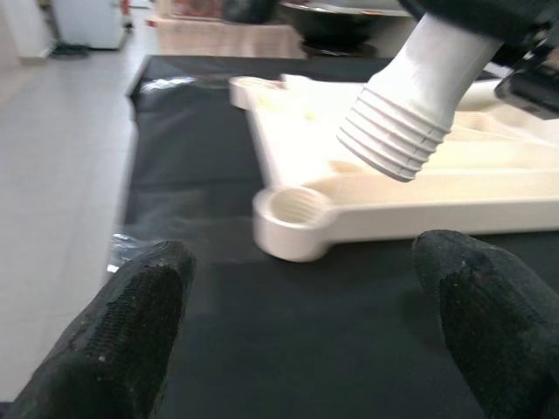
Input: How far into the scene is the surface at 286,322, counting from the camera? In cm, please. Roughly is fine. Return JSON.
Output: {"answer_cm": 22}
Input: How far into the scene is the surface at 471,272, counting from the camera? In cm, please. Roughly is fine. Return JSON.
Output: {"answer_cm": 8}
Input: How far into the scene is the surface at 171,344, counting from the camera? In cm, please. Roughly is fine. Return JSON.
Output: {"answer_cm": 8}
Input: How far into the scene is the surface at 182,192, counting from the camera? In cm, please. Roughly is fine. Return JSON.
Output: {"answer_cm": 34}
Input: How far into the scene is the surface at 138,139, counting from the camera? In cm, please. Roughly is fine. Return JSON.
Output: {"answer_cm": 43}
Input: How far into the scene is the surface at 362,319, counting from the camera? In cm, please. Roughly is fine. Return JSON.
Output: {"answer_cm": 23}
